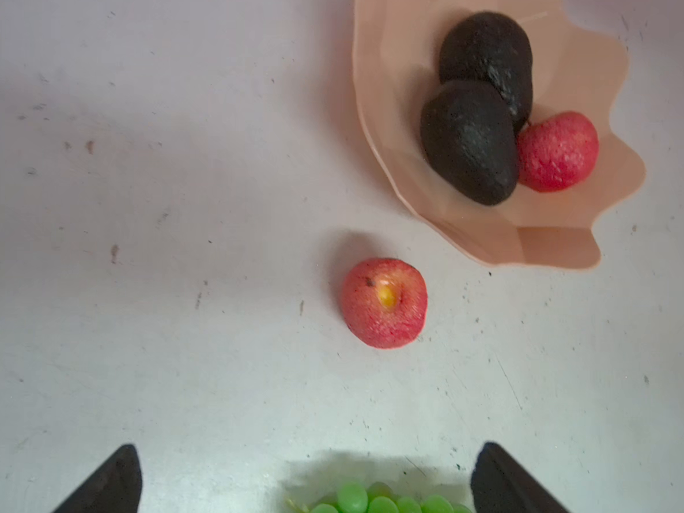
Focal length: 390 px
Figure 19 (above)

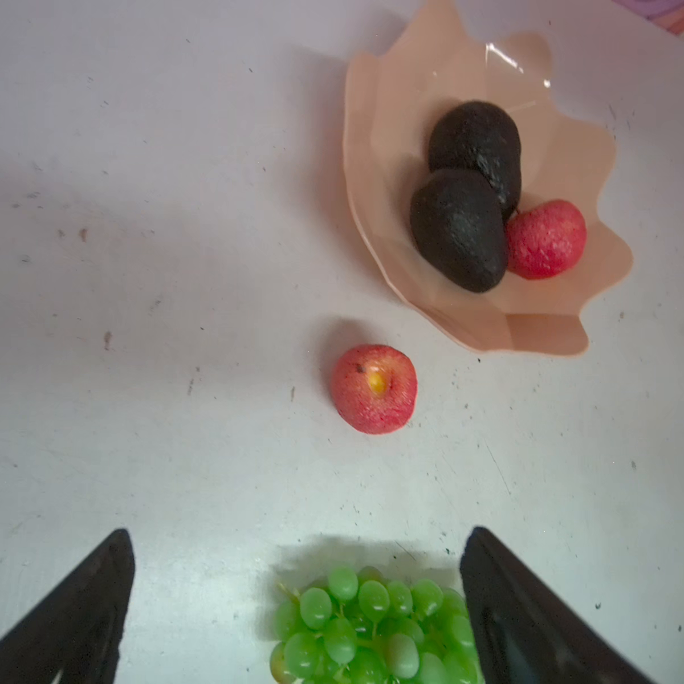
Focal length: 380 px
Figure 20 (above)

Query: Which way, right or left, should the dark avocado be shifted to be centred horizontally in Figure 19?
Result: left
